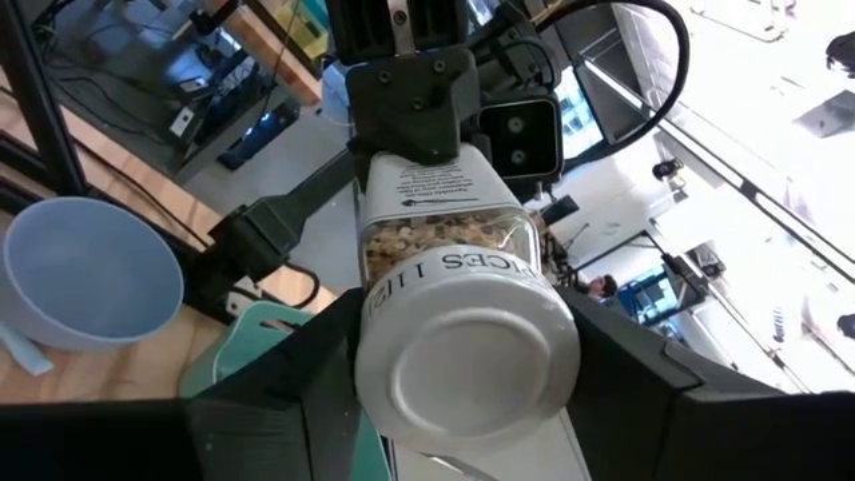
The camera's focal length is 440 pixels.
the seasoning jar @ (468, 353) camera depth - 8.4 cm.
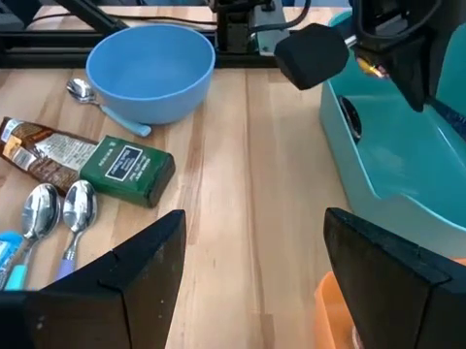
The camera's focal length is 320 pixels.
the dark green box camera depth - 32.7 cm.
